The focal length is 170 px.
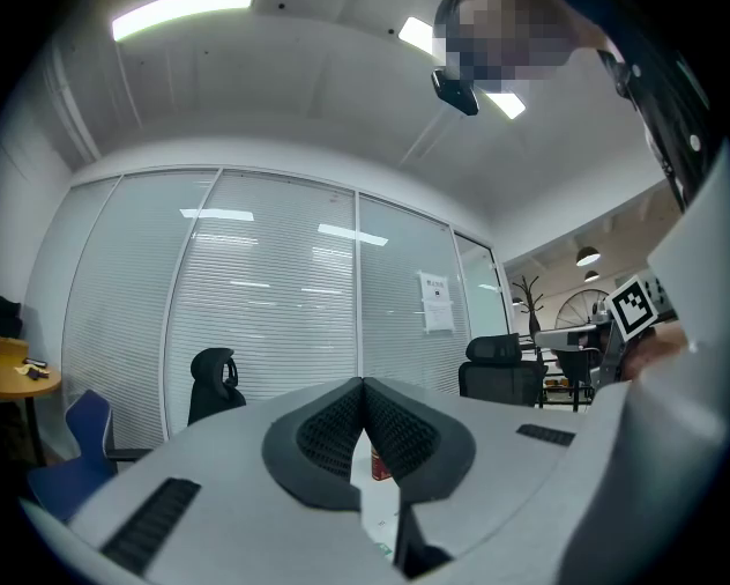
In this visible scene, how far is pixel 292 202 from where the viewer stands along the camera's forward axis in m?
1.075

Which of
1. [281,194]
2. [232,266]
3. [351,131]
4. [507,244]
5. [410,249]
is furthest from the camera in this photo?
[507,244]

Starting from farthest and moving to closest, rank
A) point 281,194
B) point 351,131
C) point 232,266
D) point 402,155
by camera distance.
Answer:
point 402,155, point 351,131, point 281,194, point 232,266

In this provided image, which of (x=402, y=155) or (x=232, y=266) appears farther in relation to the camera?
(x=402, y=155)

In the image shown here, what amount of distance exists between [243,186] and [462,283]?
196.6cm

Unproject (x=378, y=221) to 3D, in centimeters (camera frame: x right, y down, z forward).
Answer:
(10.5, -56.0, 131.7)

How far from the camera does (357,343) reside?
978 millimetres

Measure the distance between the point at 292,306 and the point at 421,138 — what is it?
6.197 ft

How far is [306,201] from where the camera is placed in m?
1.121

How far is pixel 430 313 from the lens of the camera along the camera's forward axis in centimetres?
126.1

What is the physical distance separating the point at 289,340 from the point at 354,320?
37.7cm

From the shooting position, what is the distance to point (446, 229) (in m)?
1.694

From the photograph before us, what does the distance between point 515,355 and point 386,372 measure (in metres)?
0.722

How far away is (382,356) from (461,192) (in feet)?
8.179

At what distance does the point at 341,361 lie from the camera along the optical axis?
922 millimetres

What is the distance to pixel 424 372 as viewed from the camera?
1108mm

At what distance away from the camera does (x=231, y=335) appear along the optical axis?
2.415 feet

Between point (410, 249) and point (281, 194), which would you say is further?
point (410, 249)

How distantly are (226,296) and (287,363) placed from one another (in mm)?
472

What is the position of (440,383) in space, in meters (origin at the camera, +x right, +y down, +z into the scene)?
(0.552, 0.661, 1.137)

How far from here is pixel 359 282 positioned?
1.091m

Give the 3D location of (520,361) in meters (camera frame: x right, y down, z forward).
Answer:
(0.777, 0.343, 0.675)

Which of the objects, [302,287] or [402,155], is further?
[402,155]
